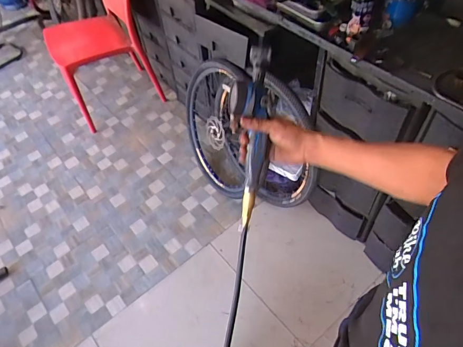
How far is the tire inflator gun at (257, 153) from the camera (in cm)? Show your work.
Opposite edges: (251, 48), (246, 225)
Actual size ~ 31.3 cm
Size in pixels = sqrt((251 - 246)**2 + (225 - 48)**2) = 177 px
Focal length ~ 370 px
Depth = focal length * actual size / size in pixels = 370 * 31.3 / 177 = 65.4 cm
